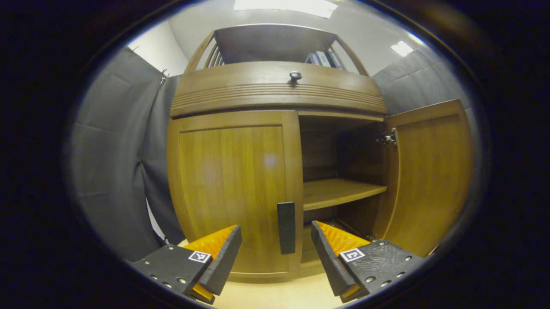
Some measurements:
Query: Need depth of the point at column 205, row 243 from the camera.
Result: 8.0 cm, roughly.
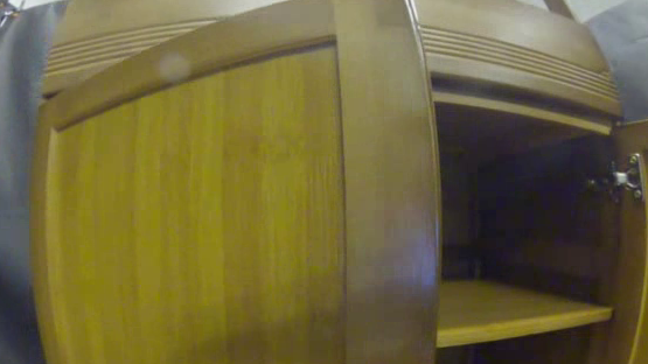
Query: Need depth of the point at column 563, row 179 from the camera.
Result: 44.2 cm, roughly.
